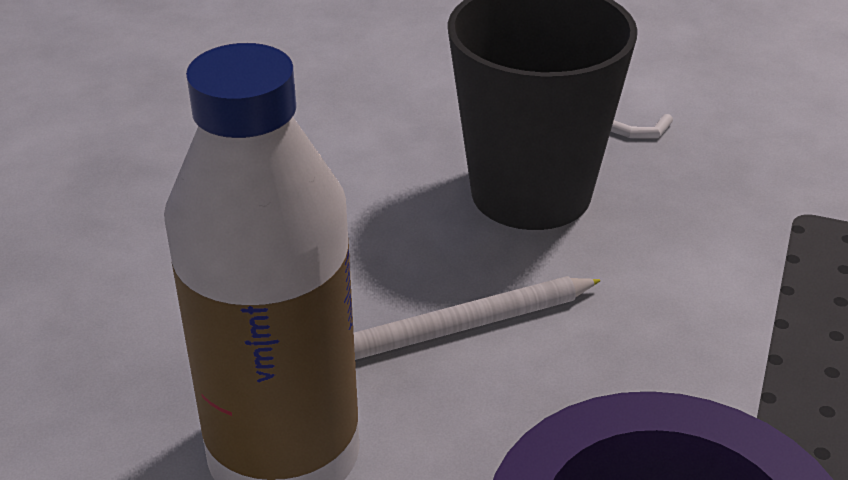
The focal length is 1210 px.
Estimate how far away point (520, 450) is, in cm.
37.8
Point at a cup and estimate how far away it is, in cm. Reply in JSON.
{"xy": [538, 115], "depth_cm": 49.1}
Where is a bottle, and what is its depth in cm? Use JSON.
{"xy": [263, 276], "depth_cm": 35.5}
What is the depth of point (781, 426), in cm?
45.0
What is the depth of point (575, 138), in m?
0.504
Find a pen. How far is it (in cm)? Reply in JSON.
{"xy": [468, 315], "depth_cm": 48.4}
